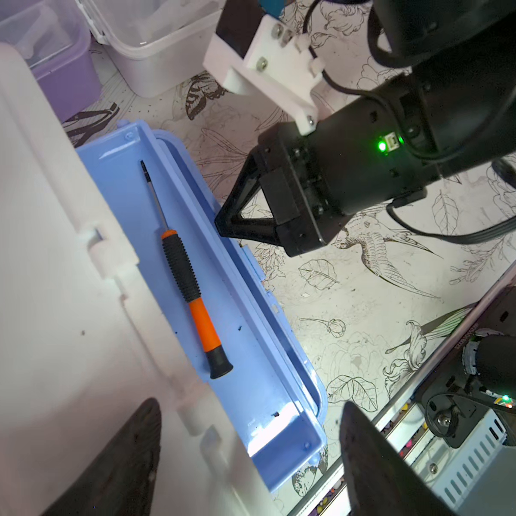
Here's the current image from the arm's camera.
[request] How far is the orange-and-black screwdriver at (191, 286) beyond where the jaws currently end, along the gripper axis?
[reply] 6.4 inches
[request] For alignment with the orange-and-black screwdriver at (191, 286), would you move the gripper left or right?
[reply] Left
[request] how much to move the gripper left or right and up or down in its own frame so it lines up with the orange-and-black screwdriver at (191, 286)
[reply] Left 2.2 inches, down 2.2 inches
